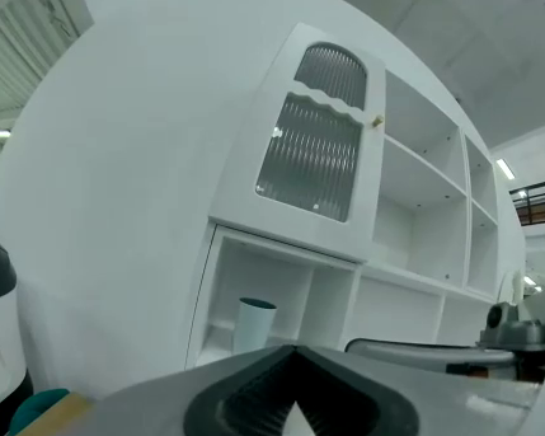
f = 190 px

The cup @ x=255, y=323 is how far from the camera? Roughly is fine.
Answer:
31cm.
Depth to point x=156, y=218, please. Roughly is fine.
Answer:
47cm.
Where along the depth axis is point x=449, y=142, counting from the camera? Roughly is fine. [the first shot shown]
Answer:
56cm.
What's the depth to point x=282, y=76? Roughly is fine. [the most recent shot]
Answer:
38cm.
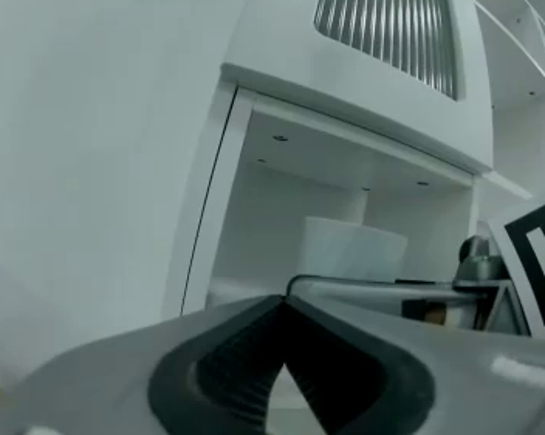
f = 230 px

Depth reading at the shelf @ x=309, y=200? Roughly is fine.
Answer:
41cm.
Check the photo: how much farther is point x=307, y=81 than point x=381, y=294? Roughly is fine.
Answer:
3cm.
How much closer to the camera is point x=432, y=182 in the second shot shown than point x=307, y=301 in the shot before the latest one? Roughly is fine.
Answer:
28cm.
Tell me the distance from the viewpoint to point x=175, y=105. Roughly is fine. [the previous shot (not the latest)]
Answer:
55cm.
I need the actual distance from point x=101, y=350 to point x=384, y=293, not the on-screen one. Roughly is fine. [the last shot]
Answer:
12cm.
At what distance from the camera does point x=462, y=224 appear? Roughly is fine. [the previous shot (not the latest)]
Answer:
44cm.
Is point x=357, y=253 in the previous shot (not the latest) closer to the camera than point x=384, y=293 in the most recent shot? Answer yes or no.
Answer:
No.
